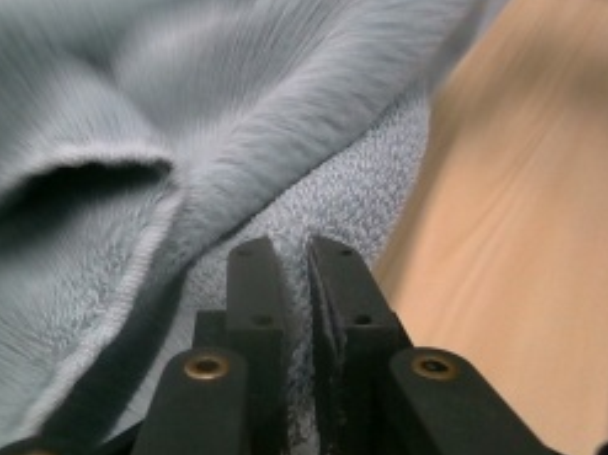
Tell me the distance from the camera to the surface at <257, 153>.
134 millimetres.
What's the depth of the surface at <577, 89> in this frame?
377 millimetres.
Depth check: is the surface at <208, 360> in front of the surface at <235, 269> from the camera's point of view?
Yep.
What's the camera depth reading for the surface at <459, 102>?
327 millimetres.
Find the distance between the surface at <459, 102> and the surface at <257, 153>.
225 millimetres.
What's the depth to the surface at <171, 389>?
64 millimetres.
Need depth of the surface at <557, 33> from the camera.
437 millimetres.
